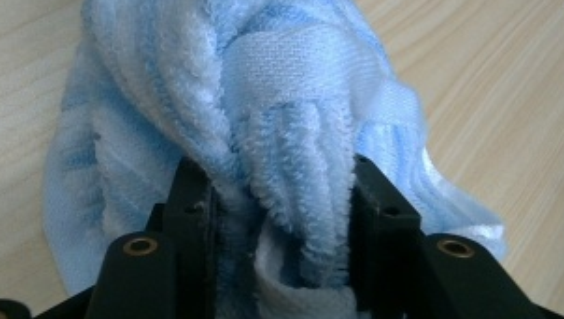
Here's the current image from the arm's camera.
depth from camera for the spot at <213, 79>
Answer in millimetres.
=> 83 mm
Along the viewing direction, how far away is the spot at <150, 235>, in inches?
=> 2.8 in
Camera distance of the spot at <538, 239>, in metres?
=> 0.239 m
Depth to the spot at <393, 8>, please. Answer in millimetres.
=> 228 mm
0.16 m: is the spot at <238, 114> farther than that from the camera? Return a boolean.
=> False
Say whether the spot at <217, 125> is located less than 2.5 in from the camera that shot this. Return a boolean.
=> False
